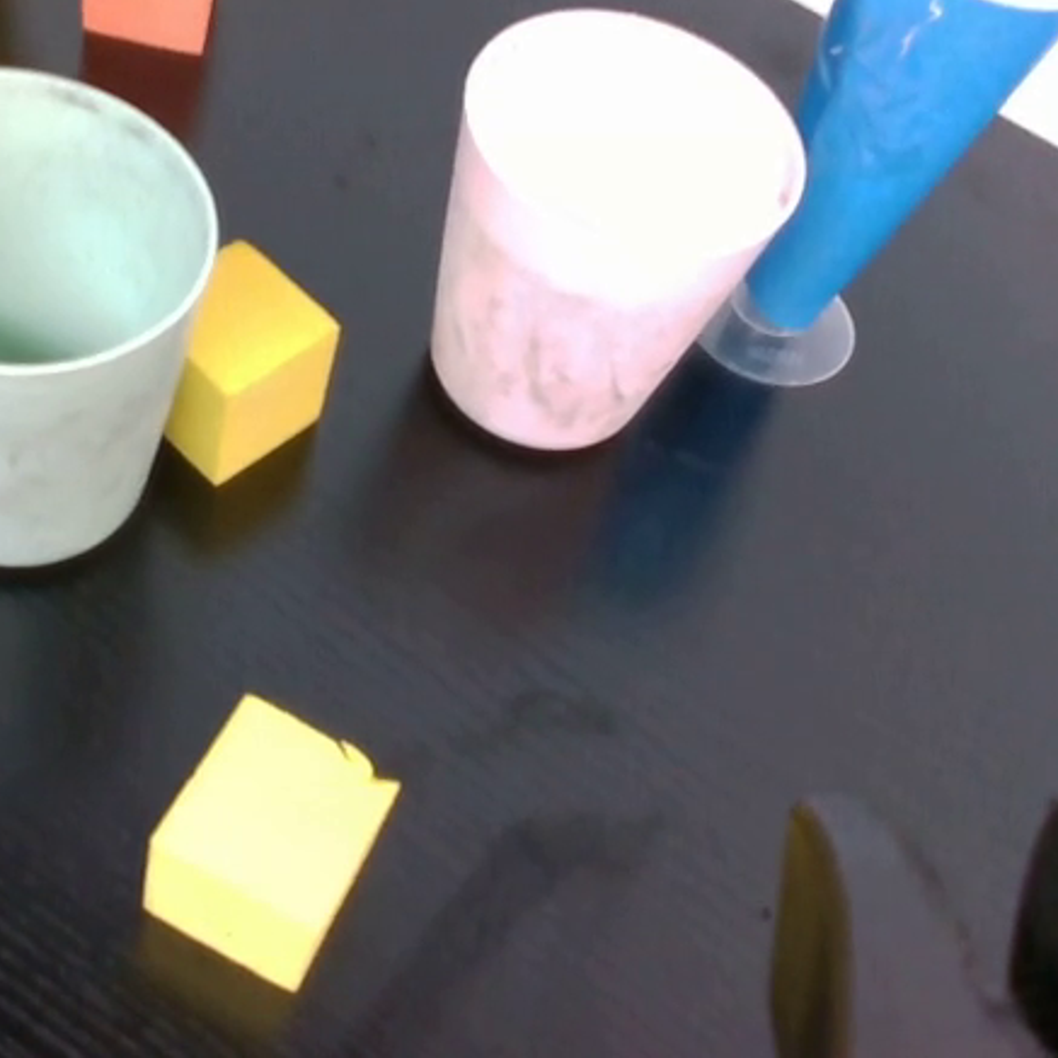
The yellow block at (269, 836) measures 37 millimetres across.
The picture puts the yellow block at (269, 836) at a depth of 278 millimetres.
